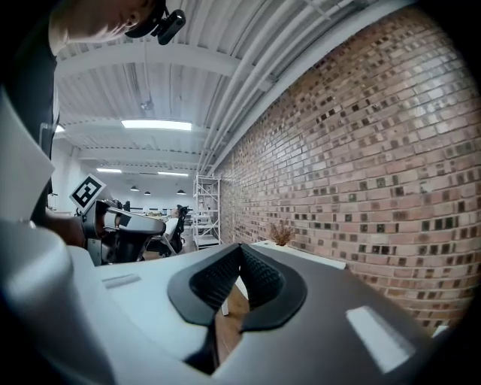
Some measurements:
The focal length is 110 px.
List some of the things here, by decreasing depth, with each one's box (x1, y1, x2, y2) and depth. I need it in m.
white metal shelf: [192, 174, 221, 249]; 2.775 m
black office chair: [159, 205, 189, 257]; 1.653 m
dried brown plant: [270, 222, 294, 246]; 0.777 m

